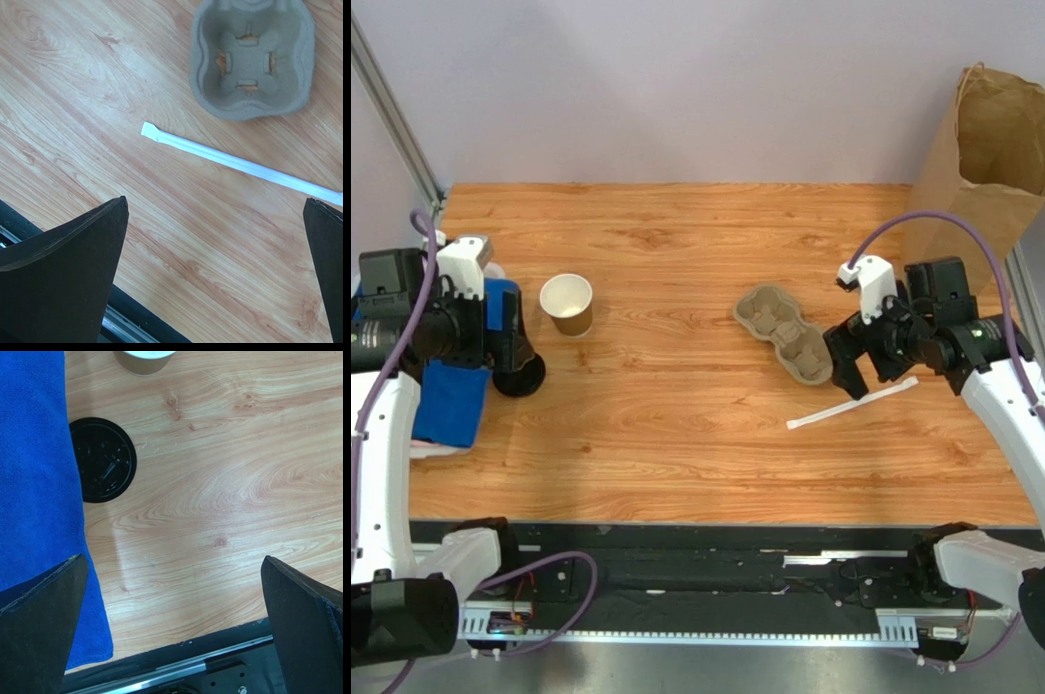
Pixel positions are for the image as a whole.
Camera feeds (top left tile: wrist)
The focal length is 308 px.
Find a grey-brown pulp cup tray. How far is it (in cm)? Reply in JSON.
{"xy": [252, 57], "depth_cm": 29.4}
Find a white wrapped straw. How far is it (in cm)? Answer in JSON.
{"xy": [252, 165], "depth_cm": 31.2}
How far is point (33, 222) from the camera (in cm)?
33.0
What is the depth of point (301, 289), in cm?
33.9
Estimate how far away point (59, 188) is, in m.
0.323
